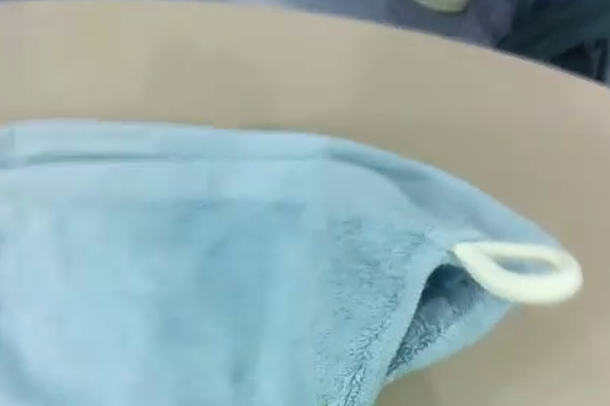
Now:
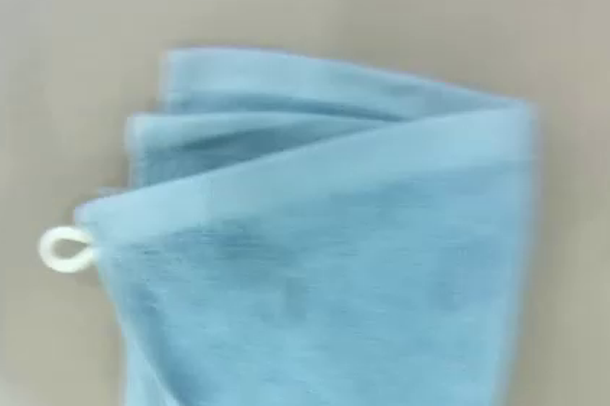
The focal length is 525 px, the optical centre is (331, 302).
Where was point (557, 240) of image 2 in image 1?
[268, 320]
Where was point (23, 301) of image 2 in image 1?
out of view
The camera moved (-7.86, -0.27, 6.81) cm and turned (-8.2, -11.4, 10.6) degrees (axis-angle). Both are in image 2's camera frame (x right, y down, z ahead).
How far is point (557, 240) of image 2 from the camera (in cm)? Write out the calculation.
In image 1: (268, 320)
Lens distortion: too large to triangulate
Depth by eye ~ 21.5 cm
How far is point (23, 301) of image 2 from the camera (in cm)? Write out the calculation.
In image 1: out of view, so can't triangulate
Depth by eye ~ 24.0 cm
